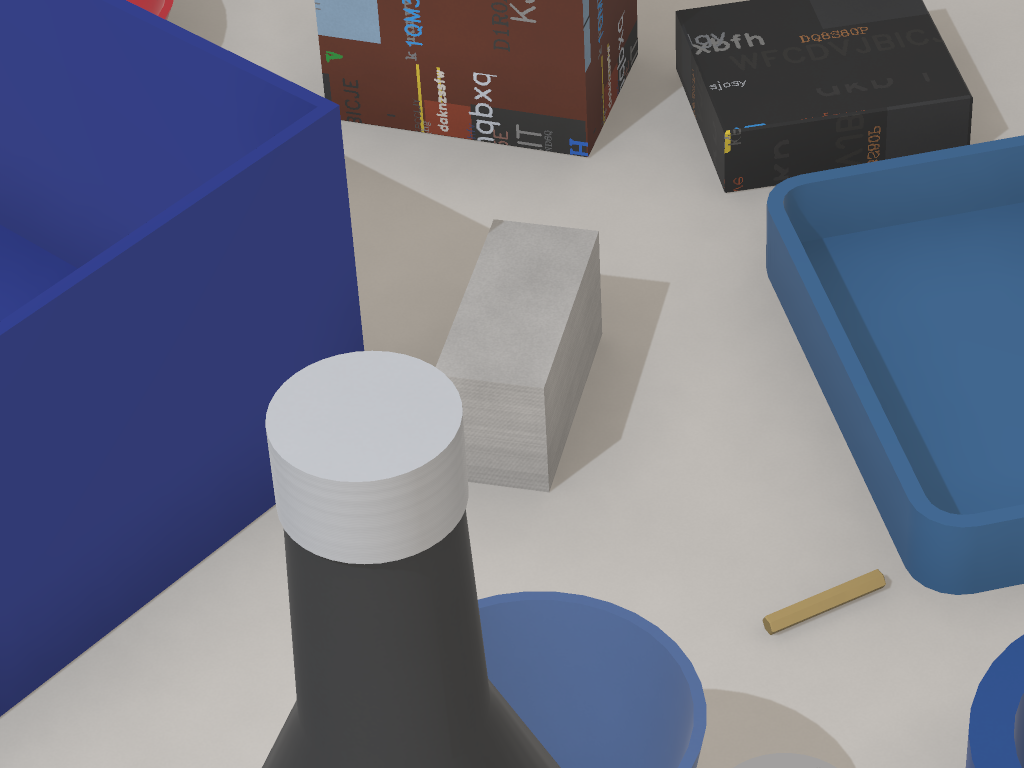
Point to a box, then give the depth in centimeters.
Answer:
(817, 85), 98.7 centimeters

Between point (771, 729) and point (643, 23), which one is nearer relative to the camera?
point (771, 729)

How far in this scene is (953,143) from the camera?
3.248ft

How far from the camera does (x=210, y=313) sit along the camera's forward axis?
82.2 centimetres

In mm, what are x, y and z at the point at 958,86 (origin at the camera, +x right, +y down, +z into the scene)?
(146, -97, 983)

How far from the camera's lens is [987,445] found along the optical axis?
885 mm

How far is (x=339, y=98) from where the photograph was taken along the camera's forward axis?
1.02 metres

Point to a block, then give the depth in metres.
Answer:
[524,349], 0.869 metres

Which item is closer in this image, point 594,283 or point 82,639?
point 82,639

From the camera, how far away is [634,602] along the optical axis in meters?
0.85

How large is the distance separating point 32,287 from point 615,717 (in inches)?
11.74

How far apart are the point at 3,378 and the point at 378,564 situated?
330 mm

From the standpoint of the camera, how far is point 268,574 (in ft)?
2.83

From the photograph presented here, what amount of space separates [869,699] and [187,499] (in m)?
0.20

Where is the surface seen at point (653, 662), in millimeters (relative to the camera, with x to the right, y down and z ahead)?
(34, 68, 733)

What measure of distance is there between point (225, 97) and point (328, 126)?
0.142 feet

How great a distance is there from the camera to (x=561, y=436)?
891 mm

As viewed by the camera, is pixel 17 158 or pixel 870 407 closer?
pixel 870 407

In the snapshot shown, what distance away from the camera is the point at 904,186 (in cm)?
95.6
